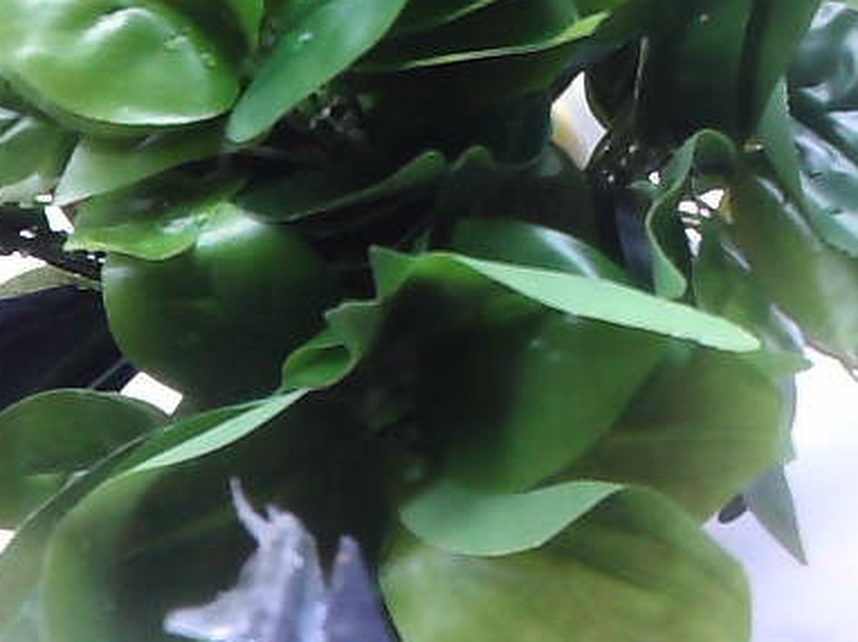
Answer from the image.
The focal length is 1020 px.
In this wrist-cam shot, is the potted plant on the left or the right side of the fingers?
left
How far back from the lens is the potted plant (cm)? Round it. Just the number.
20
